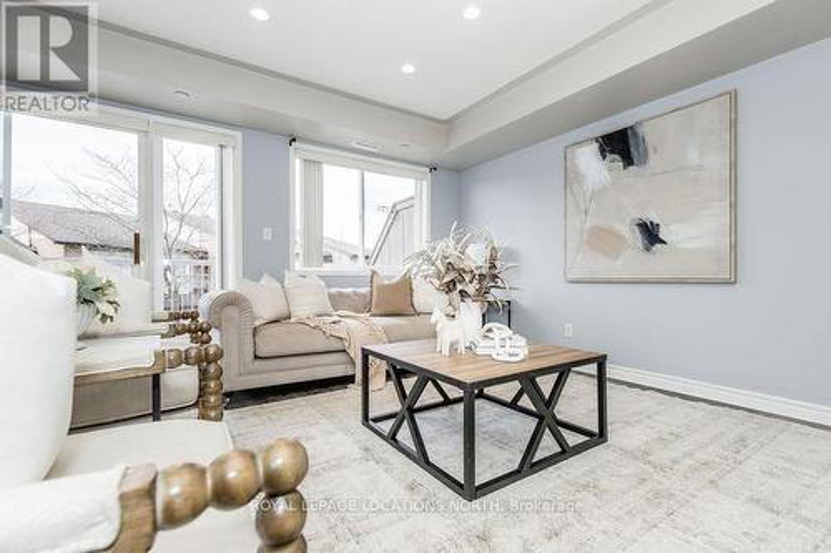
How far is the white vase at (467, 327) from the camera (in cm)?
214.5
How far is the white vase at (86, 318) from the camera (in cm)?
138.2
